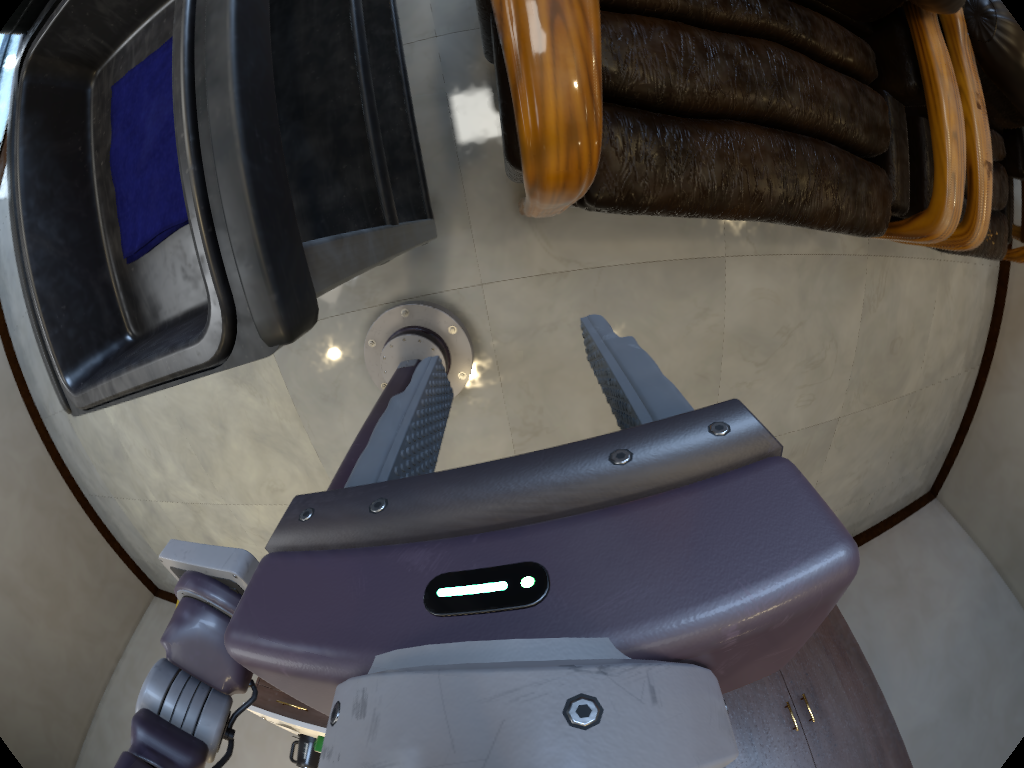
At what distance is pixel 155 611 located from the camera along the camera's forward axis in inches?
79.77

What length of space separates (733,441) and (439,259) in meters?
1.106

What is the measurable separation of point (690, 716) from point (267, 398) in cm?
158.8

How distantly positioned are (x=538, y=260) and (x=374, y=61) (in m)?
0.754

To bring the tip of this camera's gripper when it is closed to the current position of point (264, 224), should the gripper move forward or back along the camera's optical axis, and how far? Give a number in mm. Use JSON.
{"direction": "forward", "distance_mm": 33}

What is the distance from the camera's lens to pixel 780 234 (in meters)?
1.009

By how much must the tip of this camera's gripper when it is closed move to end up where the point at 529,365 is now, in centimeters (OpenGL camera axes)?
(5.6, 4.8, -104.1)

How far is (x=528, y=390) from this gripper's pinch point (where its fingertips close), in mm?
1084

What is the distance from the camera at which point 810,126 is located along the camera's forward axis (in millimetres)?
504

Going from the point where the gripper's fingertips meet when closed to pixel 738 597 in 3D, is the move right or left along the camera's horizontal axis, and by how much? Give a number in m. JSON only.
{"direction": "right", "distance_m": 0.027}

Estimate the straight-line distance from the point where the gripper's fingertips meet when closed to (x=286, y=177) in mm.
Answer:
257

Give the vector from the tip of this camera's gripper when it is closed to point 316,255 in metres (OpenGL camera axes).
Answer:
(-0.186, 0.109, -0.122)

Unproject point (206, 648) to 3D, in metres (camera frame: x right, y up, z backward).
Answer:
(-0.281, -0.243, -0.200)

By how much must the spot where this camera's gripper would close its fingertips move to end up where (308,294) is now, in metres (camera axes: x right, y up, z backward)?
(-0.174, 0.063, -0.095)

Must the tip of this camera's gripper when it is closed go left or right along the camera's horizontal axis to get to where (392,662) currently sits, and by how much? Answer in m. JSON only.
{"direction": "left", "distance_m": 0.017}

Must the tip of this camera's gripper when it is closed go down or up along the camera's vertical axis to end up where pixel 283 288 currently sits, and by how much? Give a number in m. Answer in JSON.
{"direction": "up", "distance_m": 0.060}

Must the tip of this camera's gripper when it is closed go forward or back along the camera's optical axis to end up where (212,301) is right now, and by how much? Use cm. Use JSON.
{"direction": "forward", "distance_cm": 4.5}

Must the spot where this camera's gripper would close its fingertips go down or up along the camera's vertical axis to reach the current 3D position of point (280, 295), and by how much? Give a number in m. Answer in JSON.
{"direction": "up", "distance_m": 0.054}

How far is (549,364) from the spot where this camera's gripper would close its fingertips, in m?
1.049

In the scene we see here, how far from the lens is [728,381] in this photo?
1.264 m
